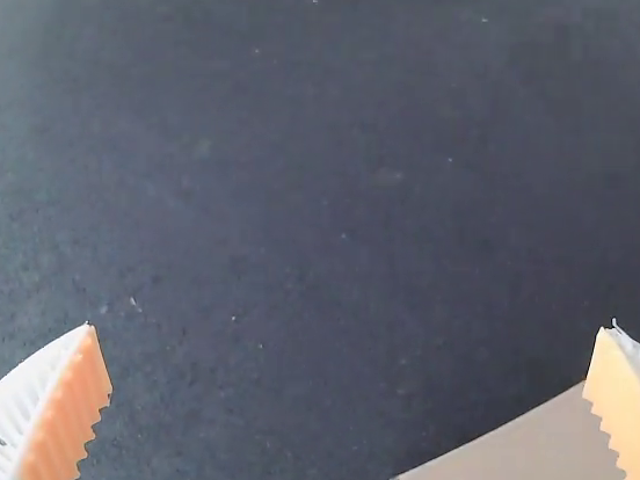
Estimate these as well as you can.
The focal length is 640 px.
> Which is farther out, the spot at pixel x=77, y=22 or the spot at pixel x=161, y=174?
spot at pixel x=77, y=22
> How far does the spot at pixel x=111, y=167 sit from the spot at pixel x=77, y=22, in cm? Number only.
15.6
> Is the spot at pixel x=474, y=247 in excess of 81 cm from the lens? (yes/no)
No.
